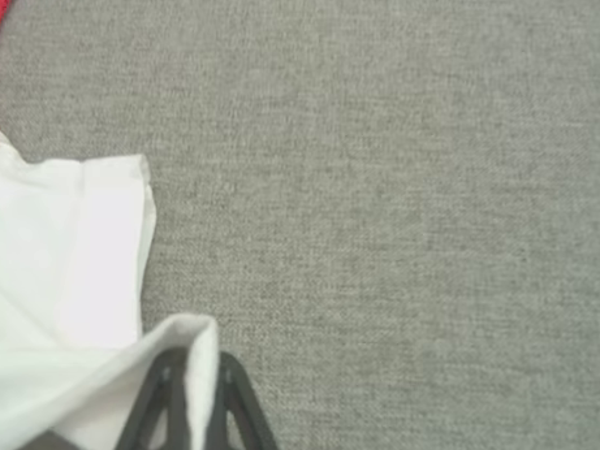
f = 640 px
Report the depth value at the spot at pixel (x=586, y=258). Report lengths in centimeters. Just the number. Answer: 17.8
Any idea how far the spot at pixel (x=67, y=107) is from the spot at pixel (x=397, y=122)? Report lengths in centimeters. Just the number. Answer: 10.5
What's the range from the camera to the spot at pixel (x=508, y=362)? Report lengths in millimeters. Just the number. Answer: 160
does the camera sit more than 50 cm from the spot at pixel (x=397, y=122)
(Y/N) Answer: N
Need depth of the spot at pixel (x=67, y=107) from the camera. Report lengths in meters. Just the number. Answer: 0.209
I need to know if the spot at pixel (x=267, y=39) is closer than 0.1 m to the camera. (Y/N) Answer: N
